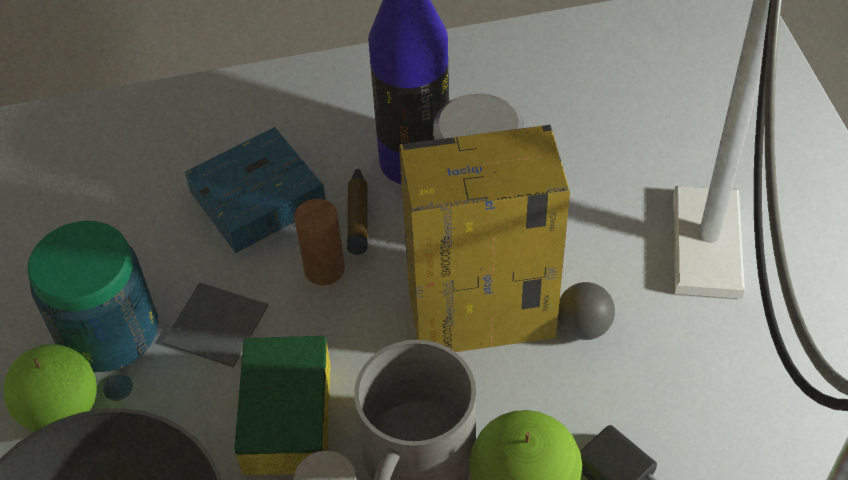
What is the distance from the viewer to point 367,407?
85.8cm

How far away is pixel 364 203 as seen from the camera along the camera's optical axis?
1.001 m

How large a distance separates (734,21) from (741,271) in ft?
0.970

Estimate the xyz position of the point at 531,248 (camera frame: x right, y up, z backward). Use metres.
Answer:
(0.072, -0.006, -0.838)

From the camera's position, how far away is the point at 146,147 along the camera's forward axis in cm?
106.3

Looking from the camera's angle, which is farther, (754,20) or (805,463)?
(805,463)

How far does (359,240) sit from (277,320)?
9.0 cm

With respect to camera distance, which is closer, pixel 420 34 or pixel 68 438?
pixel 68 438

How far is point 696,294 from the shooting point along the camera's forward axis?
949mm

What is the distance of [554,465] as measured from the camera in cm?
79.8

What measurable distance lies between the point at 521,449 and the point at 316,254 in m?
0.234

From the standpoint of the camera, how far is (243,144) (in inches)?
40.33

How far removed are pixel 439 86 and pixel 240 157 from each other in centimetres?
18.2

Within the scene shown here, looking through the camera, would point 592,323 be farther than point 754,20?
Yes

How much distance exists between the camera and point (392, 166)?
1.016 m

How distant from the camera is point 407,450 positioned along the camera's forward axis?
797 millimetres

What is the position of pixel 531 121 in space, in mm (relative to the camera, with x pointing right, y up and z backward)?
(92, 102, -1067)
